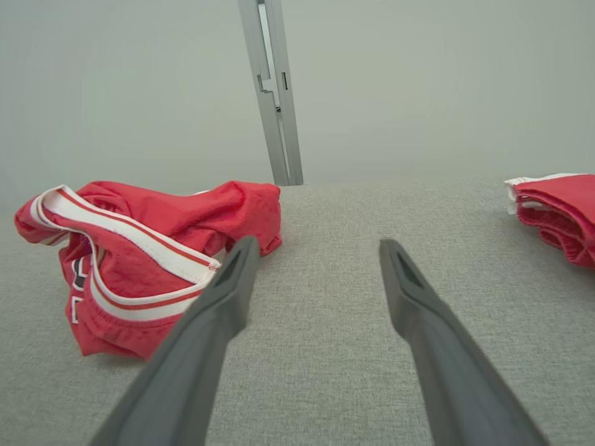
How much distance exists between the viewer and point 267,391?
19.6 centimetres

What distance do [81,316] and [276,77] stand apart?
60.2 cm

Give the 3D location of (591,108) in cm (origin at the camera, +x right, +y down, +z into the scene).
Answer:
(62.6, -24.4, 60.7)

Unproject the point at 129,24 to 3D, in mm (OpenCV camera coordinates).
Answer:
(-357, -423, 642)

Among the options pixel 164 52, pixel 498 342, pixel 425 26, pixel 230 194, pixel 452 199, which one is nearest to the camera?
pixel 498 342

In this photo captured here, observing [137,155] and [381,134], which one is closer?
[381,134]

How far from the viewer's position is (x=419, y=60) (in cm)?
60.9

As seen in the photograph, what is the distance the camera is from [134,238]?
213 millimetres

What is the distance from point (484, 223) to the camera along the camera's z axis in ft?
1.026

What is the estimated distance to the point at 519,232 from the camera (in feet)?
0.961

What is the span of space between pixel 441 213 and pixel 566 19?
549 mm

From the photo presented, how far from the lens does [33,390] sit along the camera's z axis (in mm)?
220

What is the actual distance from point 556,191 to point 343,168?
1.734 ft

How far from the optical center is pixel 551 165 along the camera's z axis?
679 millimetres

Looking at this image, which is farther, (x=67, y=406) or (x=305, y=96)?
(x=305, y=96)

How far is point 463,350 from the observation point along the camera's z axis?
6.4cm

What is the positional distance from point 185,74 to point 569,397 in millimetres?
788

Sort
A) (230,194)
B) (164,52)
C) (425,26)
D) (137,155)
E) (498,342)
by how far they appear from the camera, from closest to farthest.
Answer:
(498,342) → (230,194) → (425,26) → (164,52) → (137,155)

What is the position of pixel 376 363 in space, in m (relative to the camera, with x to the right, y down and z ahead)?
(0.052, 0.093, 0.200)

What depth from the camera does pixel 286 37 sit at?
0.620m

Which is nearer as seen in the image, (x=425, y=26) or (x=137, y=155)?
(x=425, y=26)

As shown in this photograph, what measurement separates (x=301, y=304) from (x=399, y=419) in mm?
106

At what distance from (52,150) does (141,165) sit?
253 mm
